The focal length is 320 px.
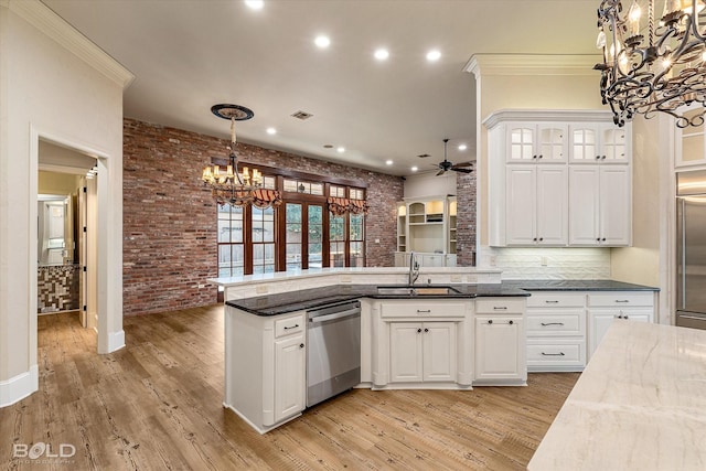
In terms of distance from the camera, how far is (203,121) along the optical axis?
18.0ft

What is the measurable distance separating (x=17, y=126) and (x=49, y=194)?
173 inches

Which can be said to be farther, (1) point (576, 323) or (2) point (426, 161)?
(2) point (426, 161)

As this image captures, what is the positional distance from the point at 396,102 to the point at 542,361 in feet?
12.3

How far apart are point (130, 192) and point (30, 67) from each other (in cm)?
272

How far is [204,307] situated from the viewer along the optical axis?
6.09 m

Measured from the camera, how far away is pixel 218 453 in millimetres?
2100

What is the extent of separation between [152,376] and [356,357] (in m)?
2.06

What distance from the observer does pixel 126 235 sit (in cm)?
524

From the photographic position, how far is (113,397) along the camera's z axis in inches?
110

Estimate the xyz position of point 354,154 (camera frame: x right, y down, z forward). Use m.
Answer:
(0.04, -1.93, 7.76)

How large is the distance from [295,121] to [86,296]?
415 centimetres

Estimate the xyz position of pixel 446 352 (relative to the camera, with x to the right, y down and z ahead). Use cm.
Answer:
(84, 105, 291)

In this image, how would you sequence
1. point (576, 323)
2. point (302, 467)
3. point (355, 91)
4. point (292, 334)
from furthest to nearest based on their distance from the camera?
point (355, 91)
point (576, 323)
point (292, 334)
point (302, 467)

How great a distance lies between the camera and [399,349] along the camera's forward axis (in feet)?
9.56

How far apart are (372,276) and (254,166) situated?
4.48 meters

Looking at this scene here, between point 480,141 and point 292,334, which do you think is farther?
point 480,141

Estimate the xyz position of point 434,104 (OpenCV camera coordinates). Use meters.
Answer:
(1.20, -1.95, 4.82)

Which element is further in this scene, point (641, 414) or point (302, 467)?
point (302, 467)

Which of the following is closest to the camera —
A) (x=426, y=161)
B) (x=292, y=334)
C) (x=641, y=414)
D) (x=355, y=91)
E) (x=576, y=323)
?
(x=641, y=414)

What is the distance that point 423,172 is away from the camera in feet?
31.6

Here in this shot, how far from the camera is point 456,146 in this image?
276 inches

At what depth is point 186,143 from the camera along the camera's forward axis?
5.95m
